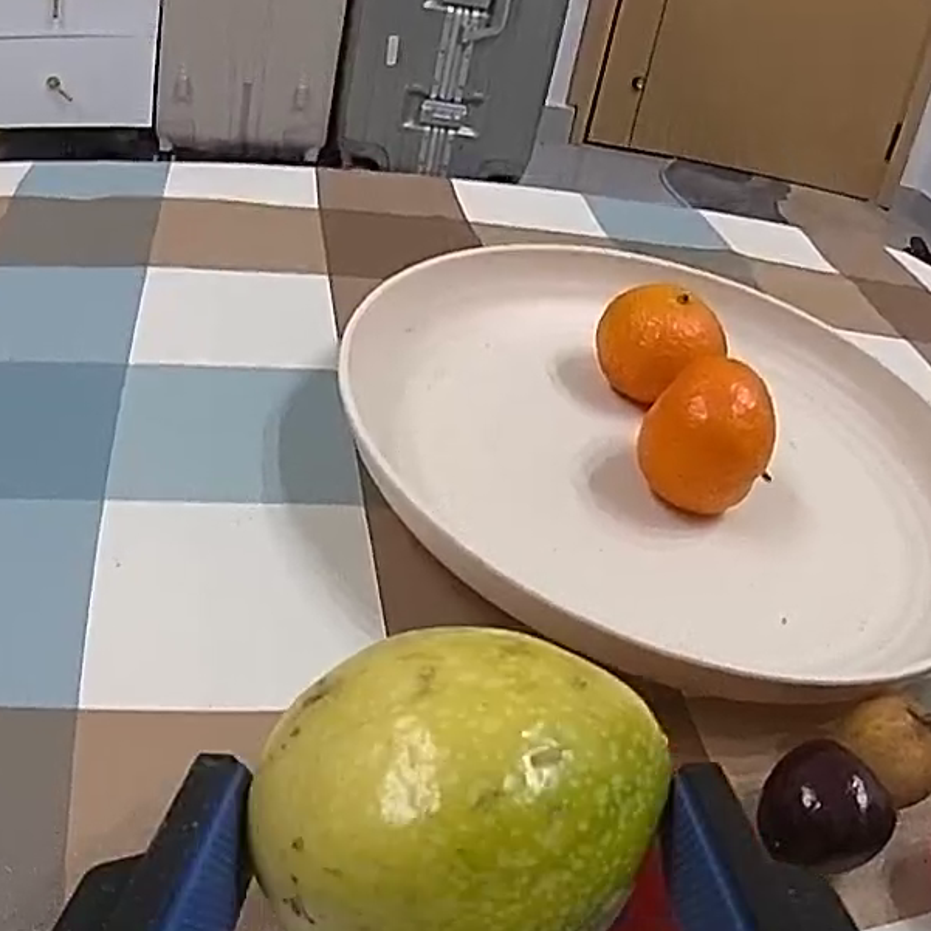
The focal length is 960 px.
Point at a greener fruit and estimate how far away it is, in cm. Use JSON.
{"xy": [460, 801], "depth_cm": 9.7}
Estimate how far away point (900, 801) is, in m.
0.179
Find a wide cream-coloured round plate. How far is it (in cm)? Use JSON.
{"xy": [855, 570], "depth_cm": 25.1}
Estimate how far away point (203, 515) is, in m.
0.226
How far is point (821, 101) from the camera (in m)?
2.058
